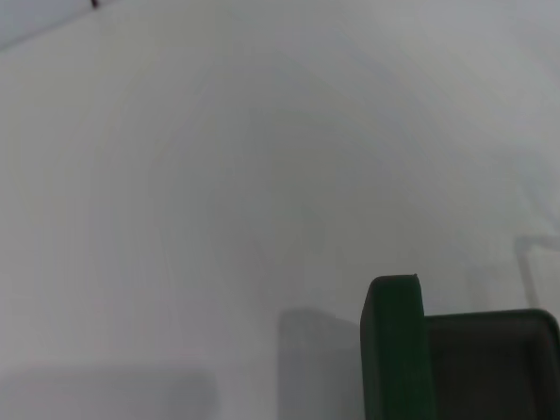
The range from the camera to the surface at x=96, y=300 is 297 millimeters.
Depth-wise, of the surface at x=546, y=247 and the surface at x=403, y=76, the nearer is the surface at x=546, y=247.
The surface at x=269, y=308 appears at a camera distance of 295 millimeters.
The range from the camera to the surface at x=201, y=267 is 306 millimeters.
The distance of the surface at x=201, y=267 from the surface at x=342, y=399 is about 98 millimeters.
